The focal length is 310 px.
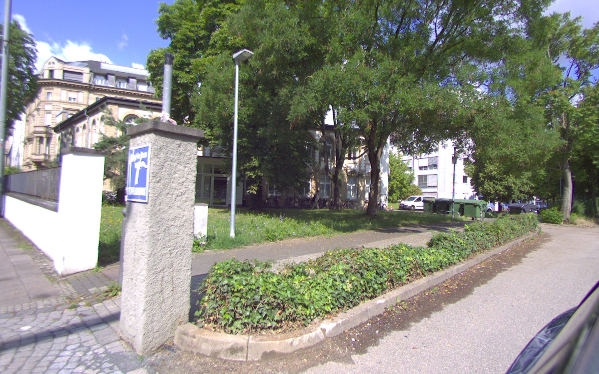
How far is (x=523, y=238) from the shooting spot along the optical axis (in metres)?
11.2

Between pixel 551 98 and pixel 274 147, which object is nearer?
pixel 274 147

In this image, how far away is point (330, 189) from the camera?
2986 centimetres

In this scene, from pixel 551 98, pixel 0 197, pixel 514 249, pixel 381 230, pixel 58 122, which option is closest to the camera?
pixel 514 249

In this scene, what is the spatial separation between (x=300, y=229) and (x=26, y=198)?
7477 mm

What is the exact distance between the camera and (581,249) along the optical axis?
10.2 m

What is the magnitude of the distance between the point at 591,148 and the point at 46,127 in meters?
60.8

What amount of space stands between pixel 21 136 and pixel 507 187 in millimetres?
82008

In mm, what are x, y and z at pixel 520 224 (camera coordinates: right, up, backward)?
(8260, -1446, -11388)

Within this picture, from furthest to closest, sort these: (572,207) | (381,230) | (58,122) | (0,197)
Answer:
(58,122), (572,207), (0,197), (381,230)

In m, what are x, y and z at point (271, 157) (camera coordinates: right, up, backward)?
(-1.05, 1.09, -13.45)

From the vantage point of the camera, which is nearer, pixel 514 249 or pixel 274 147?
pixel 514 249

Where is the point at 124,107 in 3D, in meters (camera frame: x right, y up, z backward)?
(-13.24, 5.63, -23.94)

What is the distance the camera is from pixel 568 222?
69.1 ft

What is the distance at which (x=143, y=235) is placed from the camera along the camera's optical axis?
7282mm

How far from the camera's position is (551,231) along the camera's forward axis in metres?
16.0

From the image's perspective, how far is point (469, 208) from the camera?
22.3 metres

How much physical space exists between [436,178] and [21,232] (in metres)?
56.4

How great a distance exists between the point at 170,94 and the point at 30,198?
7.92 meters

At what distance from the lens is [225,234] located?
7836 mm

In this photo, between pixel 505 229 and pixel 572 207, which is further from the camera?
pixel 572 207

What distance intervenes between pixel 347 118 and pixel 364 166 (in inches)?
920

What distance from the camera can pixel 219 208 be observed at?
66.2 feet
